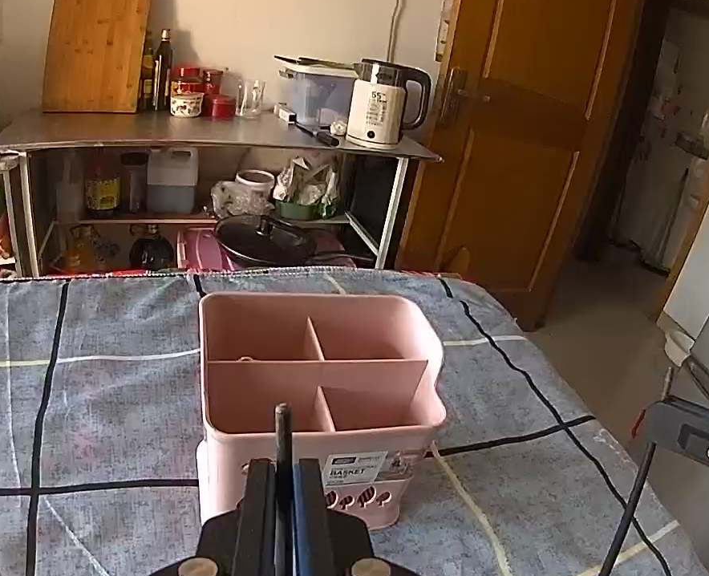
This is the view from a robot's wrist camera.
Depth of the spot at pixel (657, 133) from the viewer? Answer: 3.04 meters
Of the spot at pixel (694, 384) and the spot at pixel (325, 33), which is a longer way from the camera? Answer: the spot at pixel (325, 33)
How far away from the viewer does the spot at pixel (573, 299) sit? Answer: 2.57 meters
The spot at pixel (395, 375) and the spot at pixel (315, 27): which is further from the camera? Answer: the spot at pixel (315, 27)
